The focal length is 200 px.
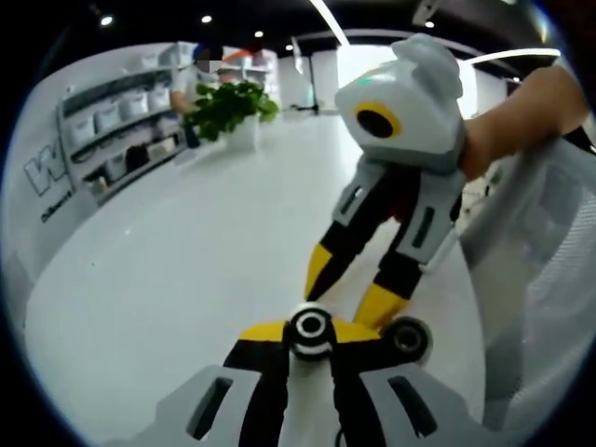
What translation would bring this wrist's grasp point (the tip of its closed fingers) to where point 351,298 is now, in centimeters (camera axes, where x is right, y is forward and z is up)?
(3.6, 4.4, -0.1)

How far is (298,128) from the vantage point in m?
1.03

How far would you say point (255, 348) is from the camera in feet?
0.24

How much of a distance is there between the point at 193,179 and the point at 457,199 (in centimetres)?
59.1

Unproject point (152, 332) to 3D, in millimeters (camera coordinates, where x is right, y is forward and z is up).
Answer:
(-151, 132, -103)

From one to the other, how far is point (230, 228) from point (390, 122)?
23.9 centimetres

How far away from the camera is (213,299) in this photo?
0.554ft

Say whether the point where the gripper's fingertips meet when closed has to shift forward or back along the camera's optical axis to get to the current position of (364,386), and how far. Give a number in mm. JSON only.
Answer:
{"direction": "back", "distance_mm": 68}

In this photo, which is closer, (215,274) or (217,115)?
(215,274)

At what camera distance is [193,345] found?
0.13 m

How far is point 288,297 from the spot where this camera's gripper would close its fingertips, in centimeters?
5.5

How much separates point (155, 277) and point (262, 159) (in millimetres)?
436

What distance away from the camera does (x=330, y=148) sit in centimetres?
56.1

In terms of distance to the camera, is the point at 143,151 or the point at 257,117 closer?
the point at 257,117

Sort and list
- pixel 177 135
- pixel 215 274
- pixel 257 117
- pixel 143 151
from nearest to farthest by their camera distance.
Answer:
1. pixel 215 274
2. pixel 257 117
3. pixel 143 151
4. pixel 177 135

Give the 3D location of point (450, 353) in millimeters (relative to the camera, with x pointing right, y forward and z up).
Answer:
(112, 98, -96)

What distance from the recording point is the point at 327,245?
151mm

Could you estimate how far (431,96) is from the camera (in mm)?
68

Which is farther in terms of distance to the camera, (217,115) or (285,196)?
(217,115)

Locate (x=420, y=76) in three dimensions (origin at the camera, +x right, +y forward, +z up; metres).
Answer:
(0.059, 0.066, 0.078)

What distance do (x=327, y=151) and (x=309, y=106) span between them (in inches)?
61.36

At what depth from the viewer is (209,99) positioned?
0.55 metres

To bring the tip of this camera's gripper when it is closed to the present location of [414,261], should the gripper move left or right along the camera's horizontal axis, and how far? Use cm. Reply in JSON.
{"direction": "right", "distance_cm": 5.9}

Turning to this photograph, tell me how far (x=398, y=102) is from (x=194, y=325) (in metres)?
0.22

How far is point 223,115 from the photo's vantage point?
22.17 inches

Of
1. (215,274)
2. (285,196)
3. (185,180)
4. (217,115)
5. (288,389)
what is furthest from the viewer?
(217,115)

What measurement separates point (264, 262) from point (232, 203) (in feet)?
0.55
